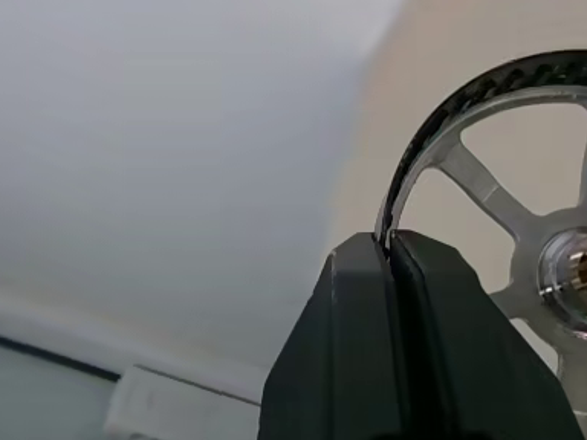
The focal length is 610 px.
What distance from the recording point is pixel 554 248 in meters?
0.10

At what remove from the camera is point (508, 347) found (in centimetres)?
6.7

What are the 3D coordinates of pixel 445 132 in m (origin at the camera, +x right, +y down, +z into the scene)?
(0.026, -0.015, 0.100)

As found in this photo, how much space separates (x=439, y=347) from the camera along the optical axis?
6.6 cm

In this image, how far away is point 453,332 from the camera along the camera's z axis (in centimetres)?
6.7

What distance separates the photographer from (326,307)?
2.86 inches

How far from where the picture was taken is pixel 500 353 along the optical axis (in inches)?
2.58

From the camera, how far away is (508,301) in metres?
0.10

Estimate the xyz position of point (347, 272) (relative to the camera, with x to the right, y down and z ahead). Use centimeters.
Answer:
(0.7, 0.7, 7.8)

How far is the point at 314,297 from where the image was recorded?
0.253 feet

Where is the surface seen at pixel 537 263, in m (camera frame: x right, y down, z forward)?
(0.040, 0.007, 0.099)

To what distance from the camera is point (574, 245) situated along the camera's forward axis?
0.10m
